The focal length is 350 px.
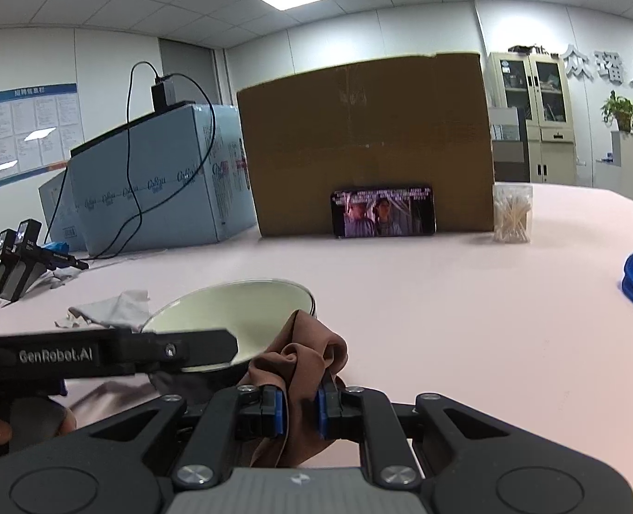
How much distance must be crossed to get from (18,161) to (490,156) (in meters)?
3.055

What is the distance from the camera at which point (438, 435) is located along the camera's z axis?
0.225ft

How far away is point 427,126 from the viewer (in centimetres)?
49.1

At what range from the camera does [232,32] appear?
3.700 meters

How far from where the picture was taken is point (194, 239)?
2.259 ft

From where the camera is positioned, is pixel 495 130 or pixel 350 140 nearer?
pixel 350 140

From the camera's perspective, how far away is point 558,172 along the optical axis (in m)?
2.998

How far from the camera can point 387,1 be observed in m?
3.240

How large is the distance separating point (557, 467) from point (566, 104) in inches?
164.40

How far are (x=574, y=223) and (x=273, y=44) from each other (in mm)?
4640

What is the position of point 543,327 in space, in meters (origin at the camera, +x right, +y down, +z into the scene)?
(0.188, 0.053, 0.237)

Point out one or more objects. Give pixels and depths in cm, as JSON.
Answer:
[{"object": "light blue box", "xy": [158, 179], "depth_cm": 66.1}, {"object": "brown cloth", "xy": [306, 355], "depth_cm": 12.1}]

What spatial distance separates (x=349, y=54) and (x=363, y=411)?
4542 mm

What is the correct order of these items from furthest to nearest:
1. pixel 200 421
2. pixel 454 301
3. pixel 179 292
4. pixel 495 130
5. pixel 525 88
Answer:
1. pixel 525 88
2. pixel 495 130
3. pixel 179 292
4. pixel 454 301
5. pixel 200 421

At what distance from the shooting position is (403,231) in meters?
0.534

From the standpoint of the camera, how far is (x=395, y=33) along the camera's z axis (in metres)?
3.516

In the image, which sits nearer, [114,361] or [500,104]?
[114,361]

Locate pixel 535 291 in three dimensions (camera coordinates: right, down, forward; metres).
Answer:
(0.221, 0.029, 0.298)
